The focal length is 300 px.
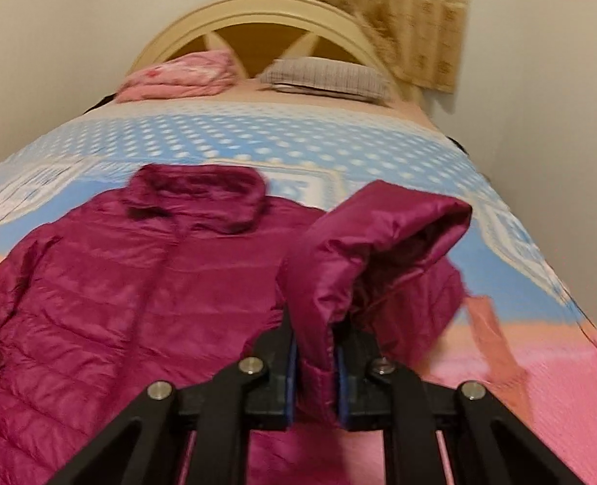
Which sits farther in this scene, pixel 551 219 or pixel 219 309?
pixel 551 219

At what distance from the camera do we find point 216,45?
1.368 meters

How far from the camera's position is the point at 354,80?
46.11 inches

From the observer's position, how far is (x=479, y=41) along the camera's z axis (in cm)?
115.1

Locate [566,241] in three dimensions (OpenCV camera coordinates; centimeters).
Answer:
(119.6, 0.7, 92.7)

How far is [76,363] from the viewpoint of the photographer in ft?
0.616

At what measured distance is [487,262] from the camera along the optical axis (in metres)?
0.378

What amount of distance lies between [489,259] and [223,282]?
0.378 m

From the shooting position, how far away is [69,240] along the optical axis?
29.0 centimetres

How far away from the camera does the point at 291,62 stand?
1214 mm

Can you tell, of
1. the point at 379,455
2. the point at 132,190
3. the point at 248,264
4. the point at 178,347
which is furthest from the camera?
the point at 132,190

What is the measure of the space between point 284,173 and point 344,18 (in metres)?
1.248

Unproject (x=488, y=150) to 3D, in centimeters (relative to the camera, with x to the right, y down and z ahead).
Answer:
(119.4, -57.6, 152.3)

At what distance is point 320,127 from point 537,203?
123.1 cm

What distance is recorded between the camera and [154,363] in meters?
0.211

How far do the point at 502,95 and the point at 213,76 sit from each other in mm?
1617

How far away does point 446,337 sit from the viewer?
274 mm

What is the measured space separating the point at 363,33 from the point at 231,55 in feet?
2.401

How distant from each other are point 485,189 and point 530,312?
409 millimetres

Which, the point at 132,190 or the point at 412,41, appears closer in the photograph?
the point at 132,190

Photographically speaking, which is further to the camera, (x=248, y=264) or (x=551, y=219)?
(x=551, y=219)

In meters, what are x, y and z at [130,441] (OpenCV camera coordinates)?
(-0.038, 0.045, 0.047)

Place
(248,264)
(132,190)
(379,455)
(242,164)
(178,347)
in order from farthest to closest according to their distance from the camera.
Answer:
(242,164) > (132,190) > (248,264) > (178,347) > (379,455)
